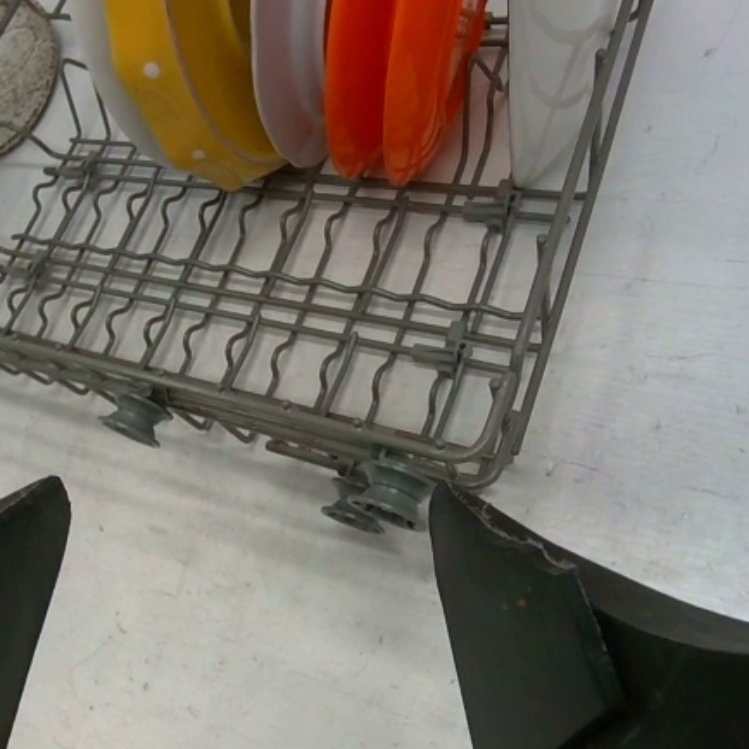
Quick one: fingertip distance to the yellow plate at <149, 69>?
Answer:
Around 22.7 centimetres.
